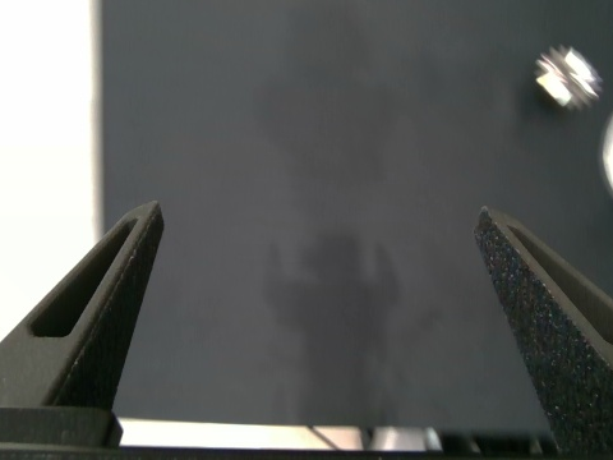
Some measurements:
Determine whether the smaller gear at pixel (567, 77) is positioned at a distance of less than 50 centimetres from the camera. yes
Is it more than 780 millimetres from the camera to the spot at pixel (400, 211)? no
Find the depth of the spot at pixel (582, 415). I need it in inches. The camera is 3.2 inches from the spot at pixel (582, 415).
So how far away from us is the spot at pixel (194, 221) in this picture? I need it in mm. That's 430 millimetres.
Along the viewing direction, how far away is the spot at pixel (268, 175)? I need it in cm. Depth: 42.3 centimetres.
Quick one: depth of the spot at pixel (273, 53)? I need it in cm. Approximately 42.0 centimetres.
